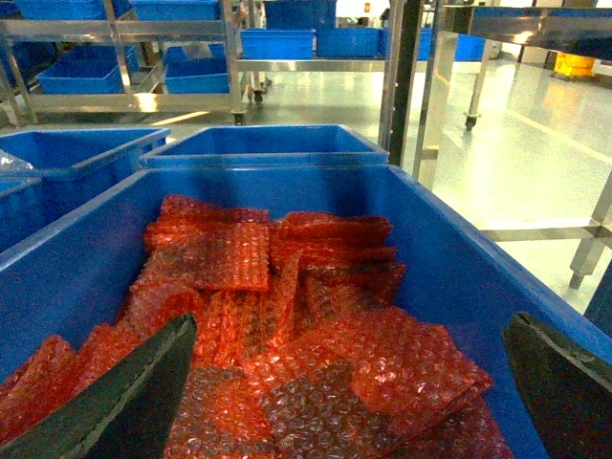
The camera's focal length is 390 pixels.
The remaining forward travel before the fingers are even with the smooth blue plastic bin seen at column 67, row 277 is 17.4 cm.
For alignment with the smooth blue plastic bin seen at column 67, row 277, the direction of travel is left.
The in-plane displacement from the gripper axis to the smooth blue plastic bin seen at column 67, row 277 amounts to 21.2 cm left and 11.4 cm down.
